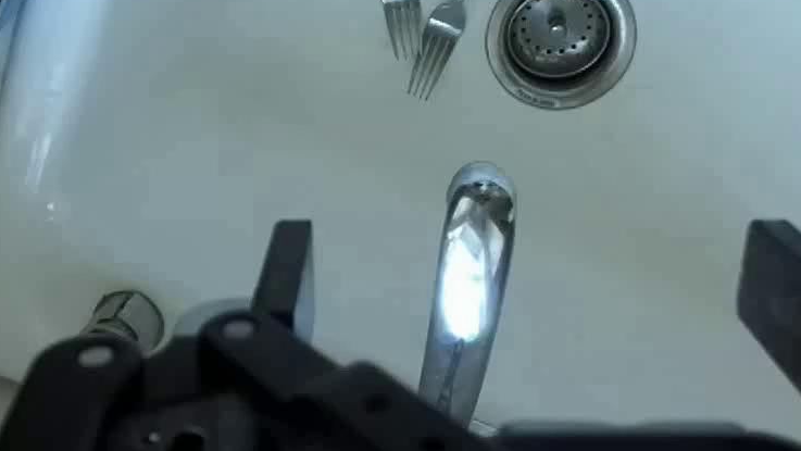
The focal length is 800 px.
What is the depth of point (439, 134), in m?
0.65
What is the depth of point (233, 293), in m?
0.50
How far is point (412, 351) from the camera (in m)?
0.72
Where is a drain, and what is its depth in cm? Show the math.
Position in the image: (561, 32)
Opposite edges: (487, 37), (635, 37)
Span in the image = 635 - 487 = 148 px
Actual span ~ 11.3 cm
Depth = focal length * actual span / span in the image = 800 * 11.3 / 148 = 61.1 cm
